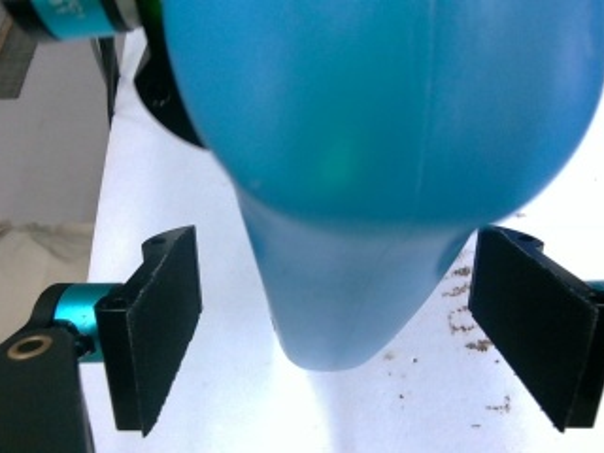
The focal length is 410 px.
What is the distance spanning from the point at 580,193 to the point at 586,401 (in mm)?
261

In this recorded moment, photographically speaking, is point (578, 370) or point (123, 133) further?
point (123, 133)

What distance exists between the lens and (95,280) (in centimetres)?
25.9

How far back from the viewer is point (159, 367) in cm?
7.8

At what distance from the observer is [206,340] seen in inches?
9.53

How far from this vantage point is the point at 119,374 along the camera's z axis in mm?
69

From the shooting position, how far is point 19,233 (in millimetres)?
395

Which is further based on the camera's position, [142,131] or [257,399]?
[142,131]

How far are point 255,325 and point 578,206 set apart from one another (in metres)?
0.229

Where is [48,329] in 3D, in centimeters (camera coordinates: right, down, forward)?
(-4.0, 1.6, 6.4)

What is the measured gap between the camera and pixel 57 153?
1.035m

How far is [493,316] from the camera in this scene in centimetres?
9.7

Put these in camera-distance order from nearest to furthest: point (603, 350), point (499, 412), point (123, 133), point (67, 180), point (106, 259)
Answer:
point (603, 350) < point (499, 412) < point (106, 259) < point (123, 133) < point (67, 180)

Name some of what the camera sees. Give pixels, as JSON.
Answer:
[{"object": "bottle", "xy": [365, 142]}]

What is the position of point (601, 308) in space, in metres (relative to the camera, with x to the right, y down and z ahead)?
(0.048, 0.013, 0.067)

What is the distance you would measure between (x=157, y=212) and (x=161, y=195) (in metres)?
0.014

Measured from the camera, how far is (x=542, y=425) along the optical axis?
223mm

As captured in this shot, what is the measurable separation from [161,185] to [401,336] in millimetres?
190
